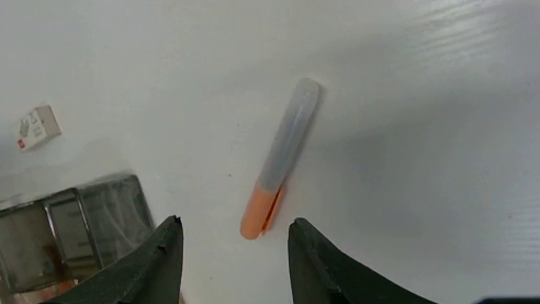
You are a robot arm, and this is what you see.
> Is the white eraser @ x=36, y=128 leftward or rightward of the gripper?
Left
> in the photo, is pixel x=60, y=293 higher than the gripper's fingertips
No
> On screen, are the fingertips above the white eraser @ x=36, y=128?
No
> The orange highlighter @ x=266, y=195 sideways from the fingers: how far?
19 mm right
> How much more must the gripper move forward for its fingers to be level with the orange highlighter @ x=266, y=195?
92 mm
